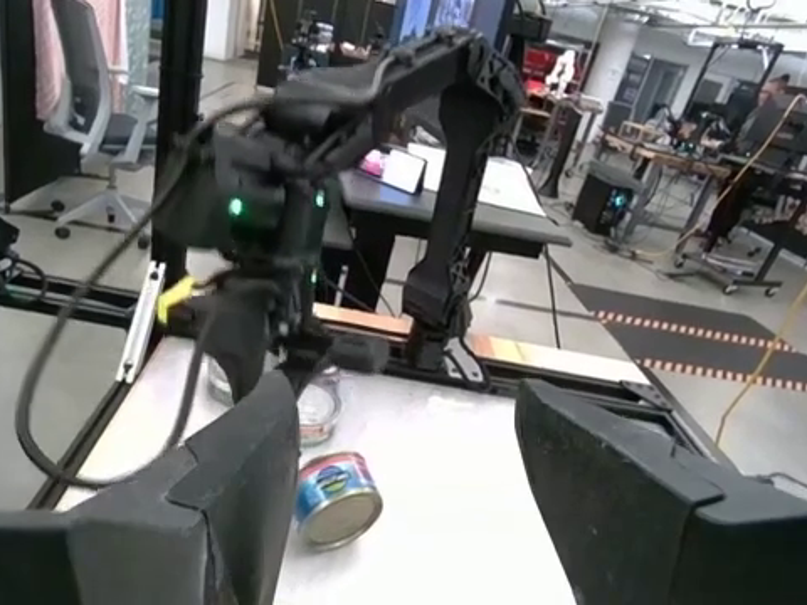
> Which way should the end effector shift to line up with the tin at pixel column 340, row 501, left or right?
Left.
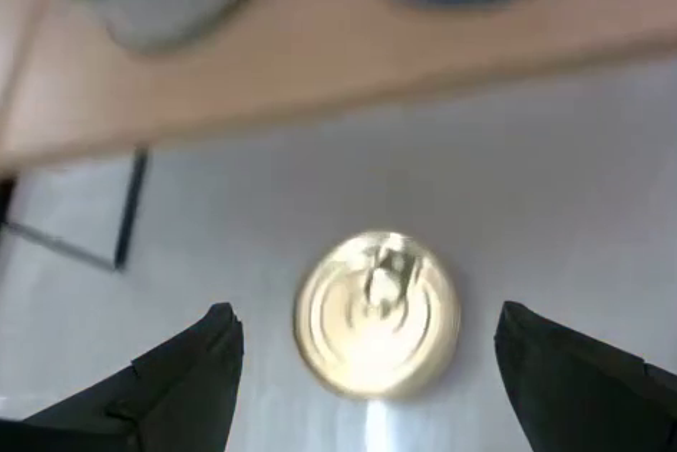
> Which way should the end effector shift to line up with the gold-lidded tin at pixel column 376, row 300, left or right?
Right.
